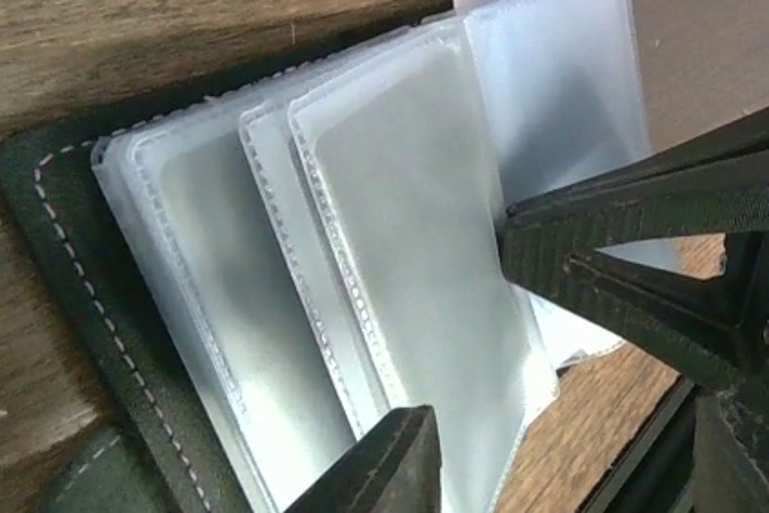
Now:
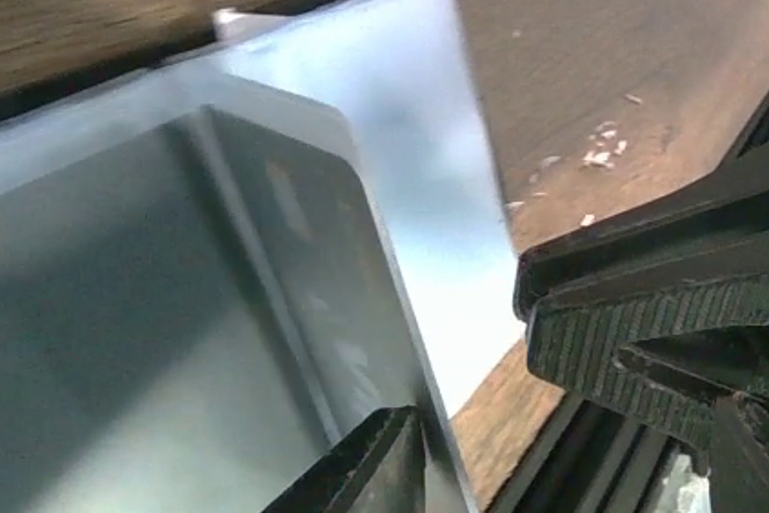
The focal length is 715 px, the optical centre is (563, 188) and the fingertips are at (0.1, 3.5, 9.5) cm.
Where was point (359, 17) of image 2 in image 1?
[554, 5]
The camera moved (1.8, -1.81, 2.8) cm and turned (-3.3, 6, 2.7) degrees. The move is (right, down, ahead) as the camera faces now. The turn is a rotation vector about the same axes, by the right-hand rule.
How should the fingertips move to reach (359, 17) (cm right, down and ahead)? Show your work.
In image 1: (554, 5)
Lens distortion: small
Corrected for the turn = (554, 5) rotated by (3.3, -6, -2.7) degrees = (468, -39)
Parallax in x = 468 - 359 = 109 px
Pixels from centre = 468 - 563 = -95 px
Depth = (focal length * move right - pixels from centre * move ahead) / parallax = (715 * 1.8 - (-95) * 2.8) / 109 = (1287 - (-266)) / 109 = 1553 / 109 = 14.2 cm
Right of the camera = (x - centre x) * depth / focal length = (359 - 563) * 14.2 / 715 = -4.1 cm
Down from the camera = (y - centre y) * depth / focal length = (17 - 188) * 14.2 / 715 = -3.4 cm
Offset = (right, down, depth) - fingertips = (-4.1, -3.4, 14.2) - (0.1, 3.5, 9.5) = (-4.2, -6.9, 4.7) cm
Is that point where the fingertips would close? no
